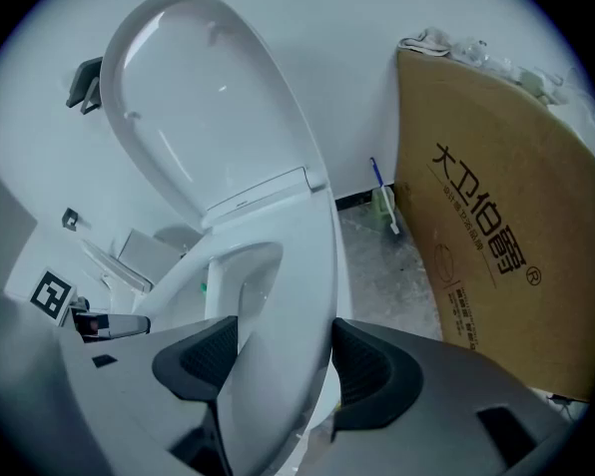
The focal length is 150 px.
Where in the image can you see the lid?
[201, 108]

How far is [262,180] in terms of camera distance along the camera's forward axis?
338mm

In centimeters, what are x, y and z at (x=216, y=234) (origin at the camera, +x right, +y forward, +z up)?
(-22.5, 38.5, 1.3)

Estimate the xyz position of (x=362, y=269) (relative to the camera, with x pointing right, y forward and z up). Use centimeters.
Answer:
(27.5, 60.1, -13.2)

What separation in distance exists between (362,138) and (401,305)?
0.622 metres

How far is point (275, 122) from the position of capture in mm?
243

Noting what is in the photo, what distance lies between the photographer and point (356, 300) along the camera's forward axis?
21.64 inches

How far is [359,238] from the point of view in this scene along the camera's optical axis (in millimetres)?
670

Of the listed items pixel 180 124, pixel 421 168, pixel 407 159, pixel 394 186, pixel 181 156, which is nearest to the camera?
pixel 180 124

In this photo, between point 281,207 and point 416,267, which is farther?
point 416,267

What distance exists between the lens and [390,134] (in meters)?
0.442

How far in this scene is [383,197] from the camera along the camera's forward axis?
2.024 ft

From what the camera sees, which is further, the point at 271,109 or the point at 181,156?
the point at 181,156

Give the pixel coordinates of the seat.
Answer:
(292, 316)

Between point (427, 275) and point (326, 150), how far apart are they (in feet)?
2.003

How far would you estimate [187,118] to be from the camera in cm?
21.4

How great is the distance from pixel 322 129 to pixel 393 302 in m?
0.661

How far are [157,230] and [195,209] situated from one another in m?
0.752

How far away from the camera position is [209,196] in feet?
1.183
